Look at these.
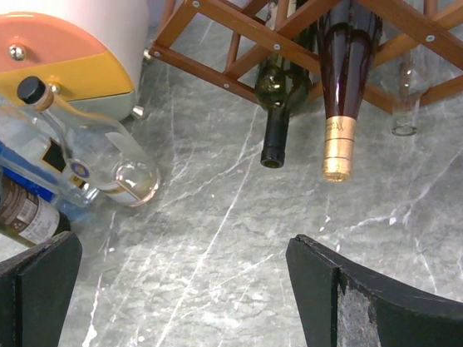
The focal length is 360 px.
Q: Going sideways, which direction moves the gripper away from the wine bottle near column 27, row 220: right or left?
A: right
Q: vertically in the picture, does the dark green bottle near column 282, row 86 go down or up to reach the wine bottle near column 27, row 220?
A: down
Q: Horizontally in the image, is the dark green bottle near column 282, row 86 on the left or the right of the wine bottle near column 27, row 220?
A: right
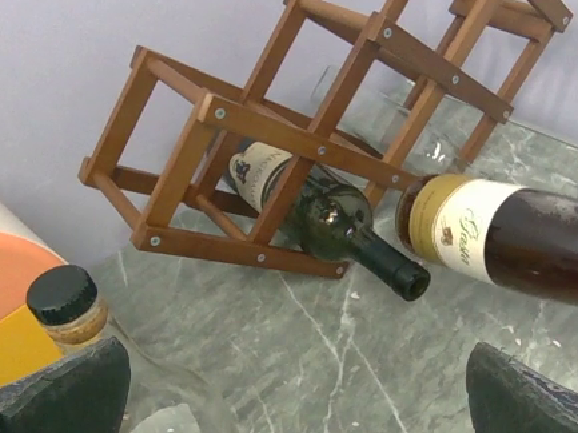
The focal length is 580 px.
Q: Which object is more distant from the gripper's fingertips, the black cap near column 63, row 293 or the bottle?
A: bottle
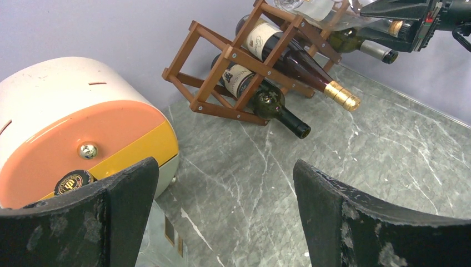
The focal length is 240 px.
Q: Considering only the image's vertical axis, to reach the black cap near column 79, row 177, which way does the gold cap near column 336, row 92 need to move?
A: down
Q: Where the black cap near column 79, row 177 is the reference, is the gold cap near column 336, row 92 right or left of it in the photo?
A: right
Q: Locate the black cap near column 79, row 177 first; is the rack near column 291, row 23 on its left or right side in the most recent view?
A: right
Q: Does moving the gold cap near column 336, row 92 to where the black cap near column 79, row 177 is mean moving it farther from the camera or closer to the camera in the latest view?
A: closer
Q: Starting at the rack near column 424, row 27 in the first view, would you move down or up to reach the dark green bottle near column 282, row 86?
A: down
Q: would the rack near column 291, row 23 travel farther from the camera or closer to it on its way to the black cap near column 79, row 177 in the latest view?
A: closer
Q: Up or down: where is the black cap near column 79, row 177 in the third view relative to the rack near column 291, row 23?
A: down
